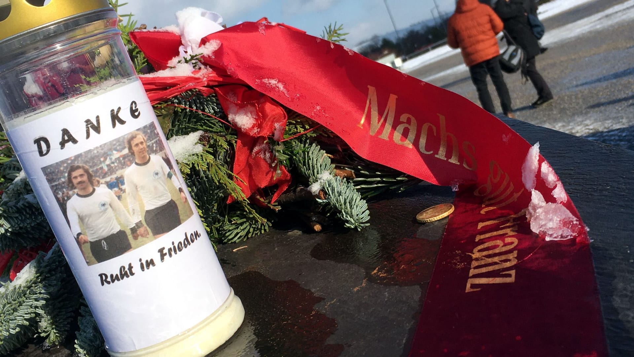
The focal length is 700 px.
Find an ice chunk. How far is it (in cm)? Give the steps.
Position in the image: (551, 219)
Opposite edges: (529, 204), (575, 234)
Span in pixels = √((575 − 529)² + (234 − 204)²) = 55 px
Actual span ≈ 3.1 cm
Distance from the camera = focal length × actual span / span in pixels = 700 × 3.1 / 55 = 39.5 cm
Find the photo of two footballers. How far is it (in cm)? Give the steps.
Position in the image: (119, 195)
Opposite edges: (63, 214), (175, 173)
Span in pixels = √((175 − 63)² + (214 − 173)²) = 119 px
Actual span ≈ 6.1 cm
Distance from the camera = focal length × actual span / span in pixels = 700 × 6.1 / 119 = 35.9 cm
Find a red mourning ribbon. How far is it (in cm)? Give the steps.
Position in the image: (431, 152)
Opposite edges: (237, 26), (606, 354)
Span in pixels = √((606 − 237)² + (354 − 26)²) = 494 px
Actual span ≈ 31.5 cm
Distance from the camera = focal length × actual span / span in pixels = 700 × 31.5 / 494 = 44.6 cm
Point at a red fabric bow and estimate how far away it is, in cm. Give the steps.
Position in the image: (241, 102)
Opposite edges: (144, 31), (290, 182)
Span in pixels = √((290 − 144)² + (182 − 31)²) = 210 px
Actual span ≈ 13.8 cm
Distance from the camera = focal length × actual span / span in pixels = 700 × 13.8 / 210 = 46.0 cm
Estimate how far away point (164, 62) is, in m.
0.460
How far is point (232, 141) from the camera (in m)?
0.462
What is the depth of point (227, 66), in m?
0.443
